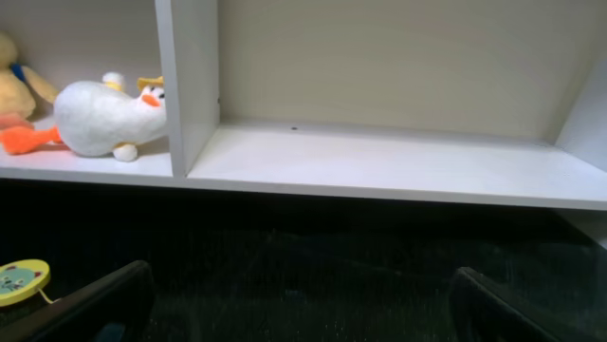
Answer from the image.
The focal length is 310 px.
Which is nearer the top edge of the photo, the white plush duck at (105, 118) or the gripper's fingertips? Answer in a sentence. The white plush duck at (105, 118) is closer to the top edge than the gripper's fingertips.
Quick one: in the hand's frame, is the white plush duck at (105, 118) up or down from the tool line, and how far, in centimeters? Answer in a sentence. The gripper's vertical error to the white plush duck at (105, 118), expressed in its own frame, is 2.5 centimeters down.
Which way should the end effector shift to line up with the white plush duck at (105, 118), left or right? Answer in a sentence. In the photo, the white plush duck at (105, 118) is found to the left of the gripper.
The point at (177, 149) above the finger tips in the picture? Yes.
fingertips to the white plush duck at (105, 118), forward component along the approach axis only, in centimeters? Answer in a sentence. Only counting the approach direction, the white plush duck at (105, 118) is forward of the fingertip plane by 22.5 centimeters.
